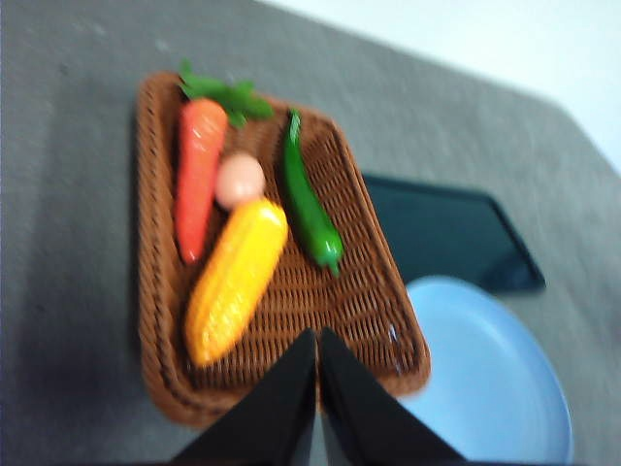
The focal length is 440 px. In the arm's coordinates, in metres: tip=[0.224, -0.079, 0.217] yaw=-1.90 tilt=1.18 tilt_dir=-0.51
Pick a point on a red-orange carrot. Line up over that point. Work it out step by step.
Red-orange carrot: pixel (204, 116)
Spot straight below the gripper: below the picture
Offset right in the picture ≈ -0.053 m
Offset up in the picture ≈ 0.258 m
Picture right, in the arm's axes = (cos(yaw), sin(yaw)) = (cos(-1.90), sin(-1.90)) = (-0.323, -0.946)
Picture up, in the arm's axes = (-sin(yaw), cos(yaw)) = (0.946, -0.323)
Move = offset right × picture right + offset up × picture up = -0.053 × (-0.323, -0.946) + 0.258 × (0.946, -0.323) = (0.261, -0.033) m
Goal = tip + move = (0.224, -0.079) + (0.261, -0.033) = (0.485, -0.112) m
Length of the move = √(0.261² + (-0.033)²) = 0.263 m
Lined up to begin with (within 0.02 m)? 0.263 ≥ 0.02, so no
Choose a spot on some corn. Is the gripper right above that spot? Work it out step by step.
Corn: pixel (231, 285)
Spot straight below the gripper: below the picture
Offset right in the picture ≈ -0.003 m
Offset up in the picture ≈ 0.116 m
Picture right, in the arm's axes = (cos(yaw), sin(yaw)) = (cos(-1.90), sin(-1.90)) = (-0.323, -0.946)
Picture up, in the arm's axes = (-sin(yaw), cos(yaw)) = (0.946, -0.323)
Move = offset right × picture right + offset up × picture up = -0.003 × (-0.323, -0.946) + 0.116 × (0.946, -0.323) = (0.111, -0.035) m
Goal = tip + move = (0.224, -0.079) + (0.111, -0.035) = (0.335, -0.114) m
Length of the move = √(0.111² + (-0.035)²) = 0.116 m
Lined up (within 0.02 m)? 0.116 ≥ 0.02, so no
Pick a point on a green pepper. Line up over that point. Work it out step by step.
Green pepper: pixel (315, 232)
Spot straight below the gripper: below the picture
Offset right in the picture ≈ 0.063 m
Offset up in the picture ≈ 0.202 m
Picture right, in the arm's axes = (cos(yaw), sin(yaw)) = (cos(-1.90), sin(-1.90)) = (-0.323, -0.946)
Picture up, in the arm's axes = (-sin(yaw), cos(yaw)) = (0.946, -0.323)
Move = offset right × picture right + offset up × picture up = 0.063 × (-0.323, -0.946) + 0.202 × (0.946, -0.323) = (0.171, -0.125) m
Goal = tip + move = (0.224, -0.079) + (0.171, -0.125) = (0.395, -0.204) m
Length of the move = √(0.171² + (-0.125)²) = 0.212 m
Lined up to begin with (within 0.02 m)? 0.212 ≥ 0.02, so no
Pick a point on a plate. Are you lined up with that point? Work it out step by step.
Plate: pixel (492, 398)
Spot straight below the gripper: below the picture
Offset right in the picture ≈ 0.267 m
Offset up in the picture ≈ 0.116 m
Picture right, in the arm's axes = (cos(yaw), sin(yaw)) = (cos(-1.90), sin(-1.90)) = (-0.323, -0.946)
Picture up, in the arm's axes = (-sin(yaw), cos(yaw)) = (0.946, -0.323)
Move = offset right × picture right + offset up × picture up = 0.267 × (-0.323, -0.946) + 0.116 × (0.946, -0.323) = (0.023, -0.290) m
Goal = tip + move = (0.224, -0.079) + (0.023, -0.290) = (0.247, -0.369) m
Length of the move = √(0.023² + (-0.290)²) = 0.291 m
Lined up (within 0.02 m)? 0.291 ≥ 0.02, so no
